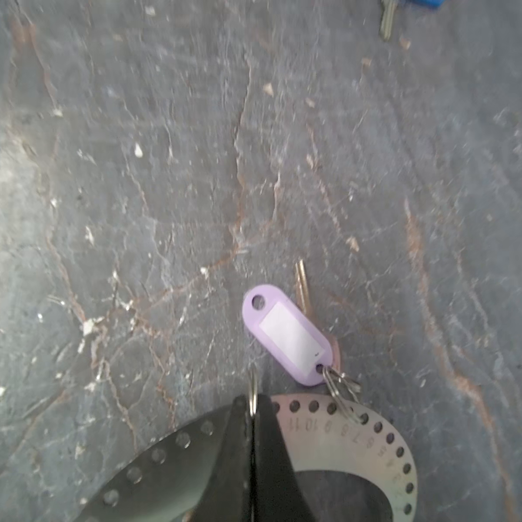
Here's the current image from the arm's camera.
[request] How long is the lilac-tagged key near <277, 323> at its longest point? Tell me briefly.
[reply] 45 millimetres.
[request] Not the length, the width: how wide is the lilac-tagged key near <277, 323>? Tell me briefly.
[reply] 22 millimetres
